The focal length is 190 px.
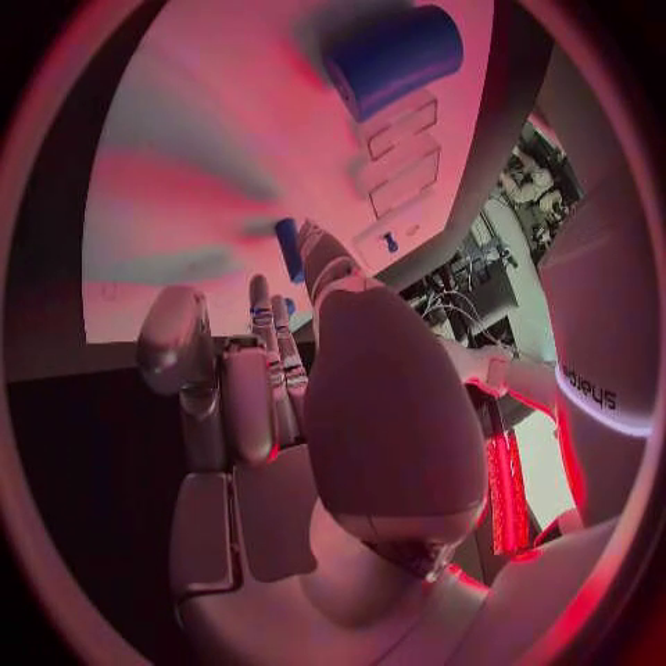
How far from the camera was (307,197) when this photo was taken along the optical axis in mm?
128

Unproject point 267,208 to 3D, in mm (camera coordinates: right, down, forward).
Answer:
(-44, -72, 120)

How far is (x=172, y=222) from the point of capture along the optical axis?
84 mm

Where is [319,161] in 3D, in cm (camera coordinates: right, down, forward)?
(-0.6, -9.1, 10.4)

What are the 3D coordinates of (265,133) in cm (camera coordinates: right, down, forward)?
(-3.3, -8.4, 7.4)

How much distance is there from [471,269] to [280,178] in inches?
65.24

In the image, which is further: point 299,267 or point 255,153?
point 299,267

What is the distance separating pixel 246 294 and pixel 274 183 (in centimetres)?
12.5

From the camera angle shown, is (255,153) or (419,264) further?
(419,264)

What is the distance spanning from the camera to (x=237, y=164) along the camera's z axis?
0.264 feet

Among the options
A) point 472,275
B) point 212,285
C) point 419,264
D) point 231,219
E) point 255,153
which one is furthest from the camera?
point 472,275

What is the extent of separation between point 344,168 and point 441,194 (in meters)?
0.16

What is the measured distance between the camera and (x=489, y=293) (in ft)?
3.87

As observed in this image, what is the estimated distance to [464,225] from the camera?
0.34 metres

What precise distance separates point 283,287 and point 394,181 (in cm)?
16.5

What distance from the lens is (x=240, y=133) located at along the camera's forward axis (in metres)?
0.07

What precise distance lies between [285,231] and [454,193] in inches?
9.59

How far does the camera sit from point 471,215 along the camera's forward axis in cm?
30.3

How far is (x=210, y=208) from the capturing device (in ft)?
0.31

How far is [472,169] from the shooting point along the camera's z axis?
6.50 inches

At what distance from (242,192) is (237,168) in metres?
0.01

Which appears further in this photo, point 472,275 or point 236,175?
point 472,275

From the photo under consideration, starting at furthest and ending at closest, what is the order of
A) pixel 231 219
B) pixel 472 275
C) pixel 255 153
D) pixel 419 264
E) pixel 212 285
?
pixel 472 275
pixel 419 264
pixel 212 285
pixel 231 219
pixel 255 153
